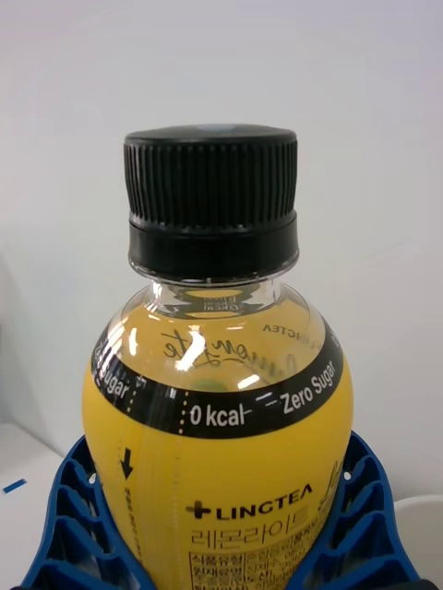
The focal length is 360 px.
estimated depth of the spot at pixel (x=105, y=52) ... 43.2 cm
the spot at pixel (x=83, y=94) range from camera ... 46.9 cm
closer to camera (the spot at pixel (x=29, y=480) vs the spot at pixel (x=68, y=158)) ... the spot at pixel (x=68, y=158)
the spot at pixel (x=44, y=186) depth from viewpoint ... 56.3 cm
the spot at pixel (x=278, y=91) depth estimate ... 32.6 cm
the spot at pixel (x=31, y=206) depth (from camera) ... 60.0 cm
